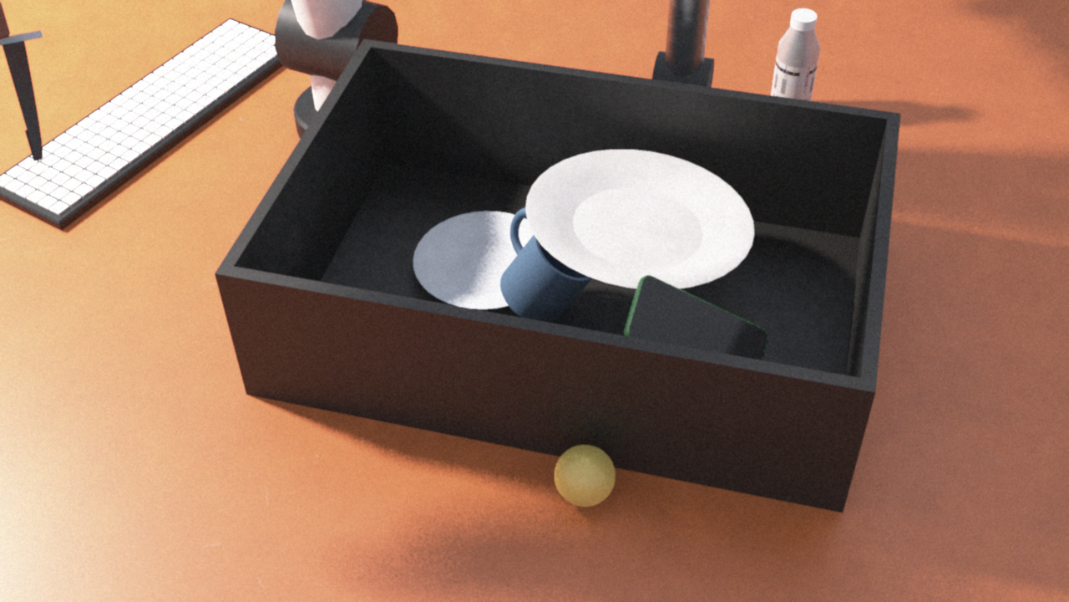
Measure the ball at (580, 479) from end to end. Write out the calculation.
Physical size ≈ 5.5 cm
Edges: (563, 497), (606, 454)
Size in the image = √((606 - 563)² + (497 - 454)²) = 61 px
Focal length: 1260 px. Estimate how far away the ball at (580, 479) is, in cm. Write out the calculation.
Distance = focal length · physical size / size in the image = 1260 · 5.5 / 61 = 113.6 cm
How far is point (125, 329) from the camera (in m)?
1.349
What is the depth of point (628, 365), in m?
1.104
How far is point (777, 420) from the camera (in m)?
1.104
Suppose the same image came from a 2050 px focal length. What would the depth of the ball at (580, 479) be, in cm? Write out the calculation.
Distance = focal length · physical size / size in the image = 2050 · 5.5 / 61 = 184.8 cm
